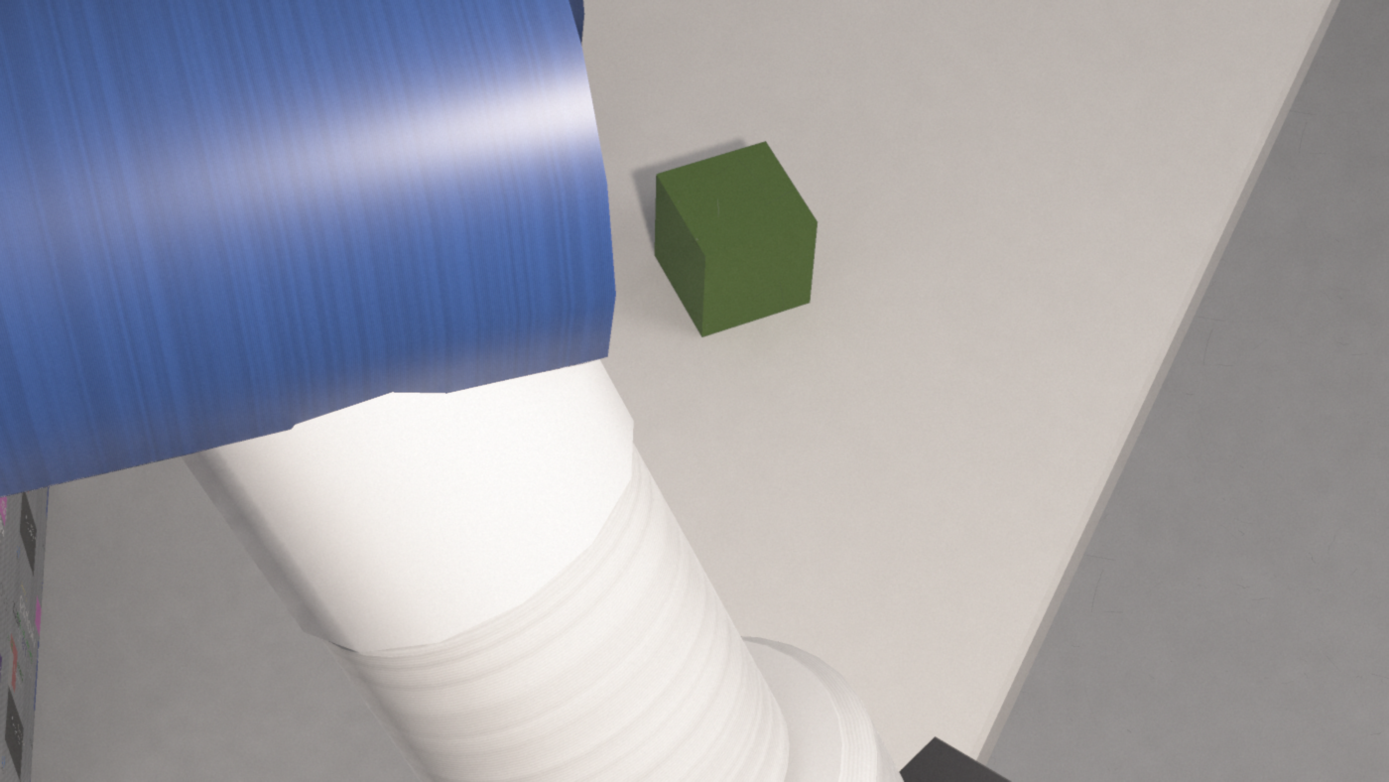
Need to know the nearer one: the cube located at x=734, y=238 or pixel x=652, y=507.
pixel x=652, y=507
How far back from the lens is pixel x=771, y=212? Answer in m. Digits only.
0.735
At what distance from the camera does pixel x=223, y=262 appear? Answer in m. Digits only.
0.317
